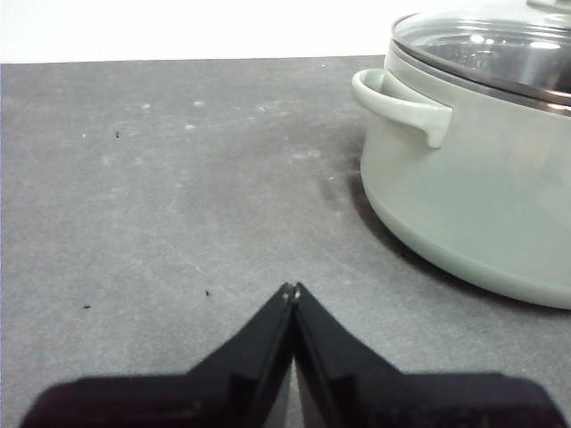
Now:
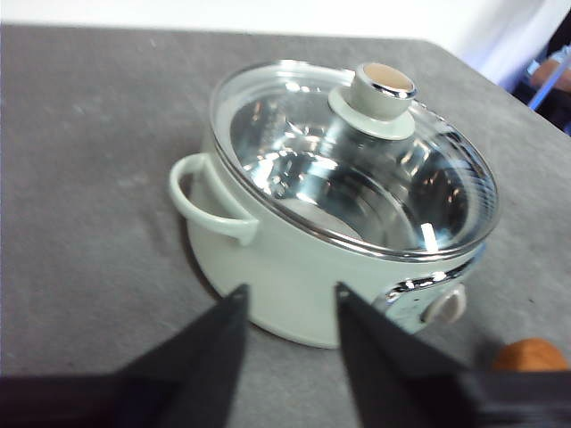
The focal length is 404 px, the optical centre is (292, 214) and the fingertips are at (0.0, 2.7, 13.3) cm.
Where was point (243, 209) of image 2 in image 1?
[432, 100]
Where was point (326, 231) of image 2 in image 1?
[548, 94]
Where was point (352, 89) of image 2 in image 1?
out of view
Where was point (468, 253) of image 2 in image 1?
out of view
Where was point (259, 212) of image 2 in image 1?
[452, 98]
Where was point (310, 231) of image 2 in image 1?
[526, 101]
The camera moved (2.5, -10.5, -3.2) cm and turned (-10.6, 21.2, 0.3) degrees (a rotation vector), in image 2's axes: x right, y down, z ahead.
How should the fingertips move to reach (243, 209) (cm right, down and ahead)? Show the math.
Same point in image 1: (432, 100)
Lens distortion: small
Corrected for the turn = (432, 100) rotated by (10.6, -21.2, -0.3) degrees = (280, 22)
Parallax in y = 22 − 209 = -187 px
Pixels from centre = 22 − 214 = -192 px
Depth = (focal length × move down − pixels from centre × move ahead) / parallax = (404 × (-10.5) − (-192) × (-3.2)) / (-187) = (-4242 − 614.4) / (-187) = -4856.4 / (-187) = 26.0 cm
Right of the camera = (x − centre x) × depth / focal length = (243 − 292) × 26.0 / 404 = -3.2 cm
Down from the camera = (y − centre y) × depth / focal length = (209 − 214) × 26.0 / 404 = -0.3 cm
Offset = (right, down, depth) − fingertips = (-3.2, -0.3, 26.0) − (0.0, 2.7, 13.3) = (-3.2, -3.0, 12.7) cm
Between the fingers? no
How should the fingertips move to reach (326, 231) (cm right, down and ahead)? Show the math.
Same point in image 1: (548, 94)
Lens distortion: small
Corrected for the turn = (548, 94) rotated by (10.6, -21.2, -0.3) degrees = (381, 30)
Parallax in y = 30 − 231 = -201 px
Pixels from centre = 30 − 214 = -184 px
Depth = (focal length × move down − pixels from centre × move ahead) / parallax = (404 × (-10.5) − (-184) × (-3.2)) / (-201) = (-4242 − 588.8) / (-201) = -4830.8 / (-201) = 24.0 cm
Right of the camera = (x − centre x) × depth / focal length = (326 − 292) × 24.0 / 404 = 2.0 cm
Down from the camera = (y − centre y) × depth / focal length = (231 − 214) × 24.0 / 404 = 1.0 cm
Offset = (right, down, depth) − fingertips = (2.0, 1.0, 24.0) − (0.0, 2.7, 13.3) = (2.0, -1.7, 10.7) cm
Between the fingers? no
